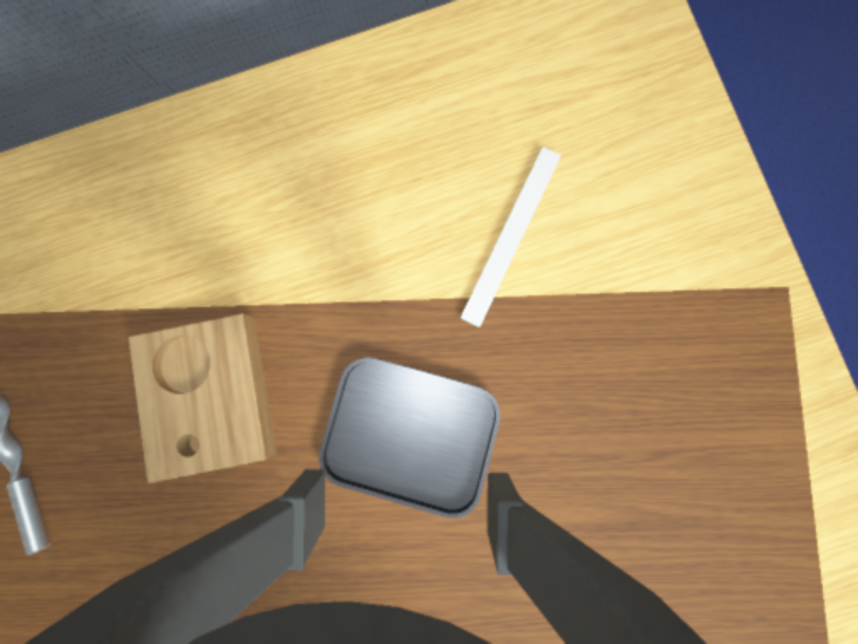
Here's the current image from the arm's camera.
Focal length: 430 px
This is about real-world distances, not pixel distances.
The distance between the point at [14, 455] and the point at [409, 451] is 25.0 cm.
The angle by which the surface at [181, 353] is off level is 0 degrees.
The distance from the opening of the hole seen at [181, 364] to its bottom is 0.8 cm.
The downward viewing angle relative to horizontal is 84 degrees.
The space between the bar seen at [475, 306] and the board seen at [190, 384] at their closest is 13.3 cm.
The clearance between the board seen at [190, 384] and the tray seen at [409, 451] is 3.0 cm.
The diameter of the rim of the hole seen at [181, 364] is 3.6 cm.
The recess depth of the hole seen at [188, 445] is 1.4 cm.
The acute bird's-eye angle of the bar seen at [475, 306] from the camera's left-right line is 64 degrees.
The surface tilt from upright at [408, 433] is 90 degrees.
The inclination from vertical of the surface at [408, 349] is 90 degrees.
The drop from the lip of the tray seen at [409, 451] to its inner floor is 0.9 cm.
